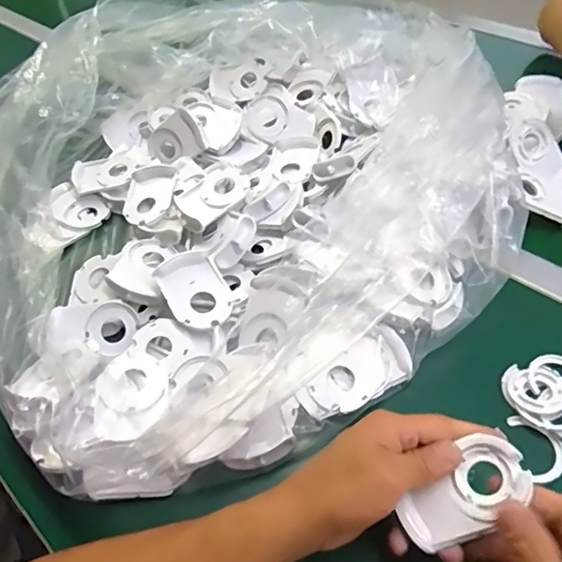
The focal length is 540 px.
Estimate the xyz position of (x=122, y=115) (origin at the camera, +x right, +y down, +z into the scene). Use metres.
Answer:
(-0.217, -0.227, 0.719)

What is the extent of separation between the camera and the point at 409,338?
0.465 meters

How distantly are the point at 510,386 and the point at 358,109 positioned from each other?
0.366 m

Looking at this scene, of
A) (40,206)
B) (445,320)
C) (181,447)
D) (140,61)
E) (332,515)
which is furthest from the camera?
(140,61)

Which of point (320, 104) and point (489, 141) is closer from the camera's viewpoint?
point (489, 141)

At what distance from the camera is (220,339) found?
483mm

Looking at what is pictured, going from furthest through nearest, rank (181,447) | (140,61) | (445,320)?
(140,61) > (445,320) > (181,447)

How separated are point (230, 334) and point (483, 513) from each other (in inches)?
9.83

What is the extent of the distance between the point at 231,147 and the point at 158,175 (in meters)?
0.096

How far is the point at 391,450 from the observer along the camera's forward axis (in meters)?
0.348

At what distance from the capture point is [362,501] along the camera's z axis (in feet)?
1.084

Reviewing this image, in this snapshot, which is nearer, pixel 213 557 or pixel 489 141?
pixel 213 557

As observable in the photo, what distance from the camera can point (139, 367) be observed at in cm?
45.5

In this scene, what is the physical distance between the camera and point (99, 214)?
63.1cm

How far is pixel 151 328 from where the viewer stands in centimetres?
49.1

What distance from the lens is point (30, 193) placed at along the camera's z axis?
57.2 centimetres

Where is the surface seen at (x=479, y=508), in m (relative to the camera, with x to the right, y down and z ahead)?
(0.123, 0.141, 0.343)

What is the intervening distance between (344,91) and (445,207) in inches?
10.68

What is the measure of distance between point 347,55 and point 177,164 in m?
0.247

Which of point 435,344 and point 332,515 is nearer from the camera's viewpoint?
point 332,515

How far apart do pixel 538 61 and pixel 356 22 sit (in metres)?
0.317

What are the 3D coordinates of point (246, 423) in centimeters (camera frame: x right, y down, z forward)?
(-2.7, 11.0, 41.7)

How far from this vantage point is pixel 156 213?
593mm
